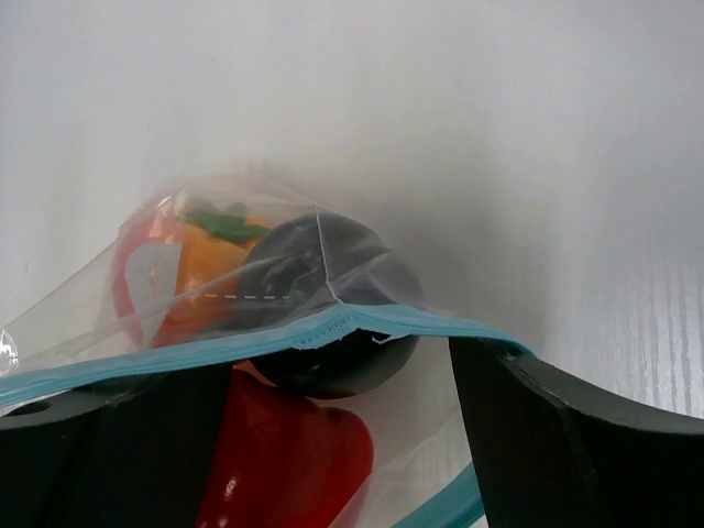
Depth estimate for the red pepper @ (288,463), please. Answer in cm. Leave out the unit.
13.5
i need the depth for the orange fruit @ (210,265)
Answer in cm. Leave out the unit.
15.2
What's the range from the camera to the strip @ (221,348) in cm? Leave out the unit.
10.4
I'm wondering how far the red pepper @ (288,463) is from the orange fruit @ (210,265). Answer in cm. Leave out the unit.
7.1
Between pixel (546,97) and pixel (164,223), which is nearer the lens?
pixel (546,97)
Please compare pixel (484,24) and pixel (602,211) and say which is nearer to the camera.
pixel (602,211)
